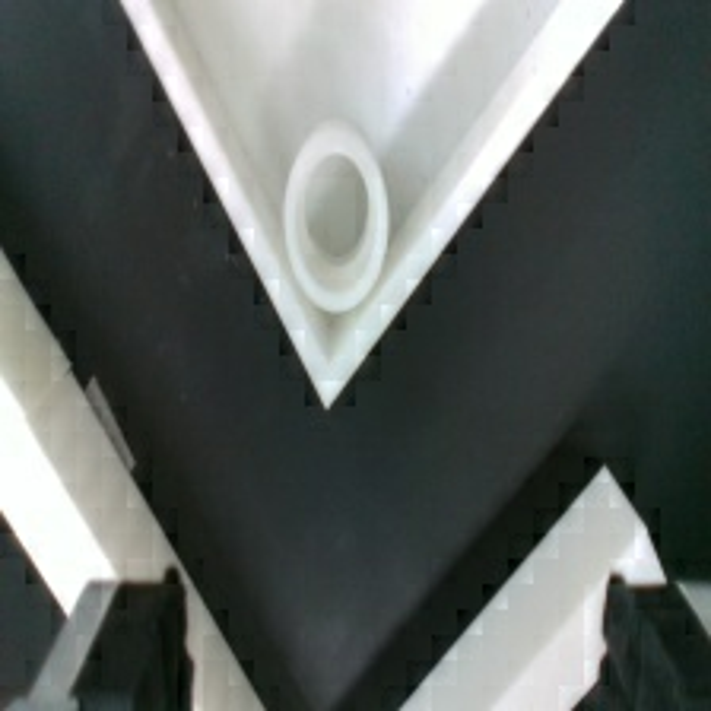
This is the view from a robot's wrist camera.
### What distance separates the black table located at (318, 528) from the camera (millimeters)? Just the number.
206

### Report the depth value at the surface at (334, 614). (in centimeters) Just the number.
21.3

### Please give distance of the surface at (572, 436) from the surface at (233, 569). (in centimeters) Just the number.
14.2

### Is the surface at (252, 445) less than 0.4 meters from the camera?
yep

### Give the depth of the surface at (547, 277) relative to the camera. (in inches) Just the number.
7.6

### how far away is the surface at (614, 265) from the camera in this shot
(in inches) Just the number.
7.6

